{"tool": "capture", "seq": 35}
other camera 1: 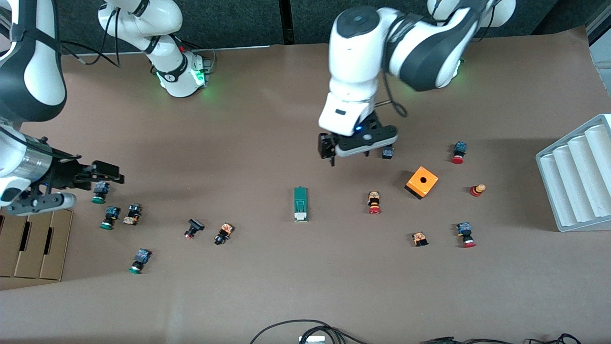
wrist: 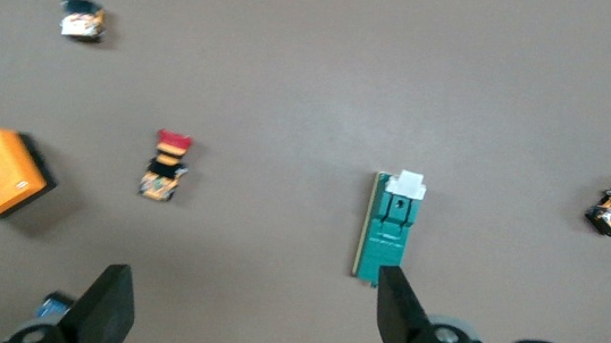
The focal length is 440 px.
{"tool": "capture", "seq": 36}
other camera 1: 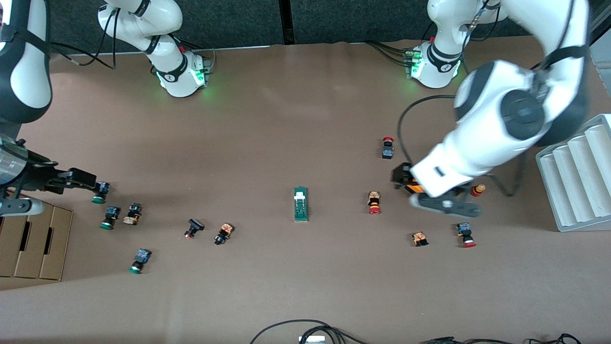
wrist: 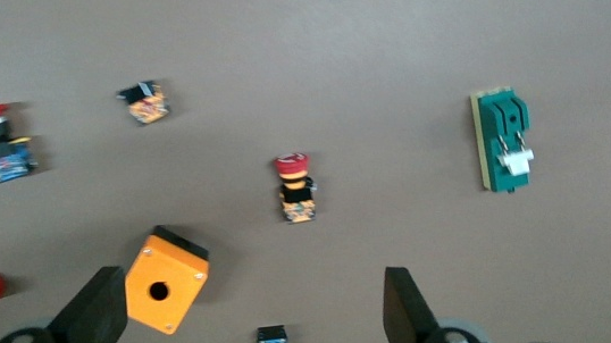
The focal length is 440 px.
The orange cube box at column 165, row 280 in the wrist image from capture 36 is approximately 7 cm in width.
